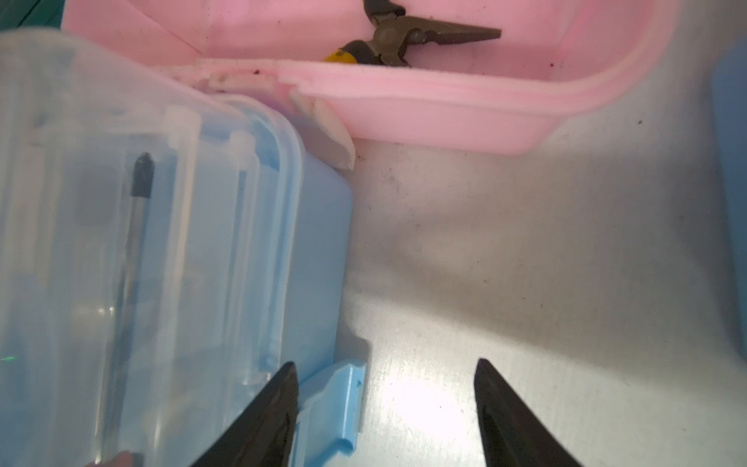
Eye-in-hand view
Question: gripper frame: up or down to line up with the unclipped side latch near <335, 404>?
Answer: It's down in the gripper's frame.

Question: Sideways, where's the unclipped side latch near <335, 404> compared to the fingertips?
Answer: Just about 0.022 m to the left.

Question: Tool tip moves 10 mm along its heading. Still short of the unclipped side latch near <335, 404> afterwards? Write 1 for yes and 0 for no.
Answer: 1

